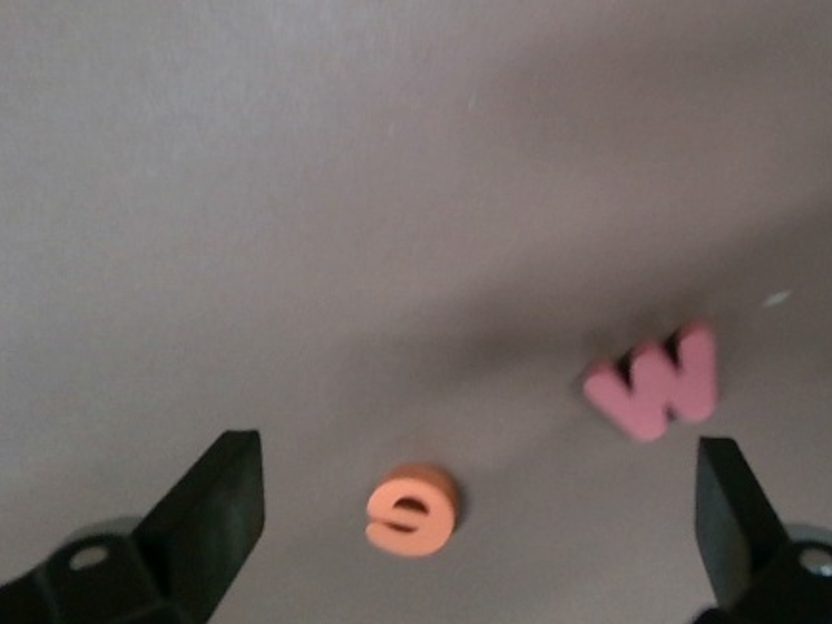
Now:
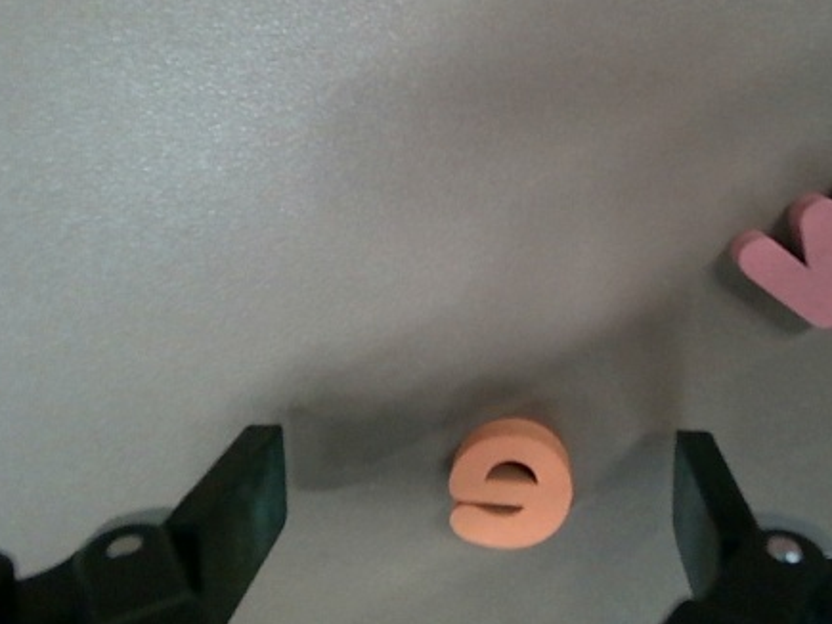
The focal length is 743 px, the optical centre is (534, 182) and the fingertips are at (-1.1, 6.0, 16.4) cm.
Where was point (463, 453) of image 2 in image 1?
[379, 487]
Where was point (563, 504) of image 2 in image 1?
[444, 533]
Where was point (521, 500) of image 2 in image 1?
[415, 525]
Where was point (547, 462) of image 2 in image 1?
[438, 504]
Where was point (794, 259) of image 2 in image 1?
[625, 389]
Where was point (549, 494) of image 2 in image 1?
[436, 526]
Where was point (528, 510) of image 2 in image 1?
[419, 533]
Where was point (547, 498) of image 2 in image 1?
[434, 528]
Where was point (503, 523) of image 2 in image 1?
[400, 538]
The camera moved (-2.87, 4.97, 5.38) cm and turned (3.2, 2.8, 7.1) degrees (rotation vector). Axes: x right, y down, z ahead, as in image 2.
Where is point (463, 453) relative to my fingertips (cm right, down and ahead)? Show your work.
Same point in image 1: (379, 487)
Lens distortion: small
With the camera's turn undone = (379, 487) rotated by (-3.2, -2.8, -7.1) degrees = (379, 560)
Parallax in y = 560 − 453 = 107 px
Pixels from centre = 560 − 182 = 378 px
Depth = (focal length × move down − pixels from centre × move ahead) ÷ parallax = (743 × 4.97 − 378 × 5.38) ÷ 107 = (3692.71 − 2033.64) ÷ 107 = 1659.07 ÷ 107 = 15.5 cm
Right of the camera = (x − centre x) × depth ÷ focal length = (463 − 534) × 15.5 ÷ 743 = -1.5 cm
Down from the camera = (y − centre y) × depth ÷ focal length = (453 − 182) × 15.5 ÷ 743 = 5.7 cm
Offset = (right, down, depth) − fingertips = (-1.5, 5.7, 15.5) − (-1.1, 6.0, 16.4) = (-0.4, -0.3, -0.9) cm
Between the fingers? yes
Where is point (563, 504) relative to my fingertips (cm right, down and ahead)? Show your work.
Same point in image 1: (444, 533)
Lens distortion: small
With the camera's turn undone = (444, 533) rotated by (-3.2, -2.8, -7.1) degrees = (452, 598)
Parallax in x = 452 − 563 = -111 px
Pixels from centre = 452 − 534 = -82 px
Depth = (focal length × move right − pixels from centre × move ahead) ÷ parallax = (743 × (-2.87) − (-82) × 5.38) ÷ (-111) = (-2132.41 − (-441.16)) ÷ (-111) = -1691.25 ÷ (-111) = 15.2 cm
Right of the camera = (x − centre x) × depth ÷ focal length = (563 − 534) × 15.2 ÷ 743 = 0.6 cm
Down from the camera = (y − centre y) × depth ÷ focal length = (504 − 182) × 15.2 ÷ 743 = 6.6 cm
Offset = (right, down, depth) − fingertips = (0.6, 6.6, 15.2) − (-1.1, 6.0, 16.4) = (1.7, 0.6, -1.2) cm
Between the fingers? yes
